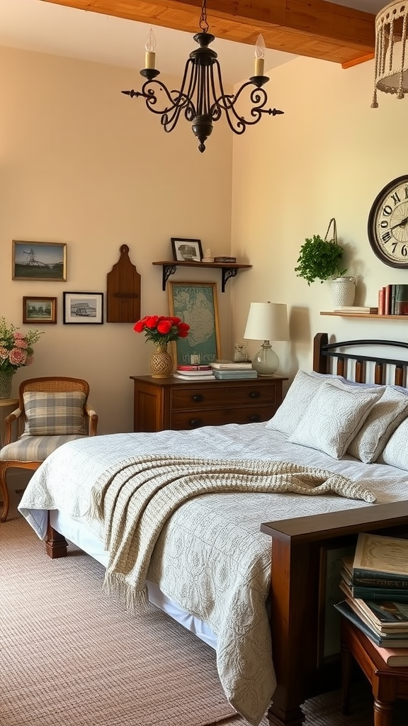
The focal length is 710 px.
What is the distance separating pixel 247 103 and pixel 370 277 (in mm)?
1988

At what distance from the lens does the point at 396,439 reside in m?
3.30

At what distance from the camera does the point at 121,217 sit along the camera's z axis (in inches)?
200

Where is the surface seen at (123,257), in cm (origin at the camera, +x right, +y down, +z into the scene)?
(-58, -76, 508)

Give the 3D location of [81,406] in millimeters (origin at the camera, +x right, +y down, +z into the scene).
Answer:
(-804, 285, 4633)

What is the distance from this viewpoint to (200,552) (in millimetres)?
2395

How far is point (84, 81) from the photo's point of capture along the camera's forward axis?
4863 millimetres

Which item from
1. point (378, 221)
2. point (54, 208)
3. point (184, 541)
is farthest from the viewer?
point (54, 208)

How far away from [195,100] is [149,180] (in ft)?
2.74

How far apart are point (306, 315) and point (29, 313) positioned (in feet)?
6.16

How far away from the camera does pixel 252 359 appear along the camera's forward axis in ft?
17.8

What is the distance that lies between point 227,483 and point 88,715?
92cm

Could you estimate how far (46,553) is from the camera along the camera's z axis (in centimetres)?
381

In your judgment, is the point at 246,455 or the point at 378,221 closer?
the point at 246,455

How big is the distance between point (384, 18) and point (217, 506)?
1.74 meters

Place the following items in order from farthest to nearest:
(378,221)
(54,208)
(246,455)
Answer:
(54,208), (378,221), (246,455)

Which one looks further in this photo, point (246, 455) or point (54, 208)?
point (54, 208)

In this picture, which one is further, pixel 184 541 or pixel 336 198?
pixel 336 198

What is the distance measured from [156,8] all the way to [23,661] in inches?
119

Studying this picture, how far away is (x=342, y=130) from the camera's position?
14.4ft

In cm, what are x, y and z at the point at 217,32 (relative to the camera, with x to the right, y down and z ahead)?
(8, -180, 387)

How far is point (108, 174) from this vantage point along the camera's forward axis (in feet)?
16.4

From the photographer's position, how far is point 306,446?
363cm
